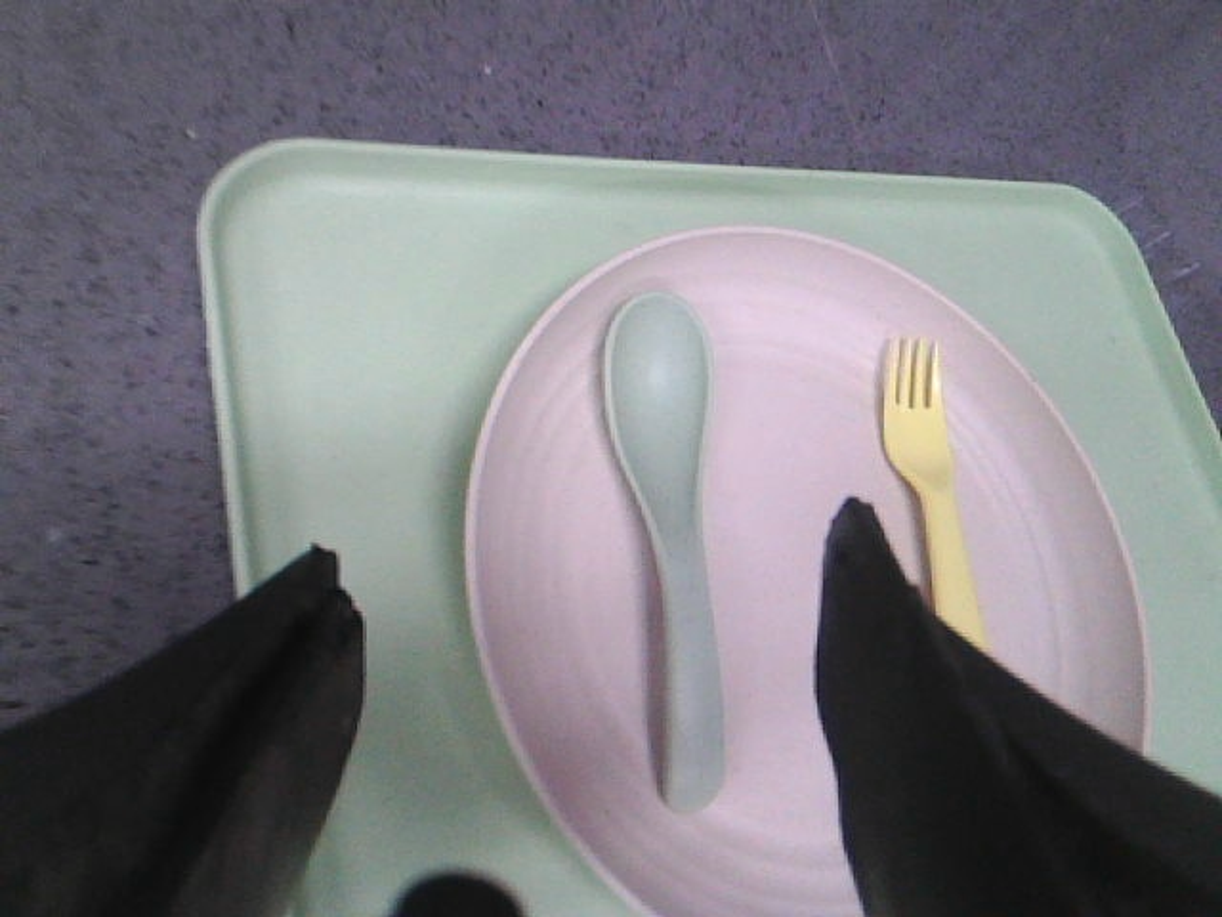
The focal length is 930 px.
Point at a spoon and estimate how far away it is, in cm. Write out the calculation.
Position in the image: (655, 358)
Opposite edges: (654, 293), (672, 808)
Apparent span = √((672 - 654)² + (808 - 293)²) = 515 px
Physical span ≈ 14.8 cm
Distance = focal length × physical span / apparent span = 930 × 14.8 / 515 = 26.7 cm
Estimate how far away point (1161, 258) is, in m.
0.44
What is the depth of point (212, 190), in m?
0.26
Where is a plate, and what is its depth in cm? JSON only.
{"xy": [799, 310], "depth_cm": 33.2}
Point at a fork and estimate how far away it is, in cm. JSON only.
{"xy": [913, 411], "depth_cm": 33.7}
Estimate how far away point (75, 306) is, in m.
0.25
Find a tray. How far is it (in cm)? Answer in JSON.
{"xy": [379, 276], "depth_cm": 28.2}
